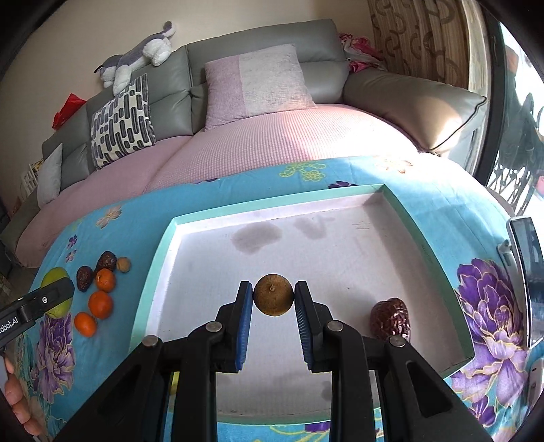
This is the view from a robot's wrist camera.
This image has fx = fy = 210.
point (x=259, y=115) distance to camera	63.9 cm
real distance point (x=411, y=270) to point (x=130, y=129)	104.3 cm
which nearer point (x=190, y=244) vs point (x=355, y=326)	point (x=355, y=326)
3D dist point (x=259, y=115) to point (x=416, y=324)	71.9 cm
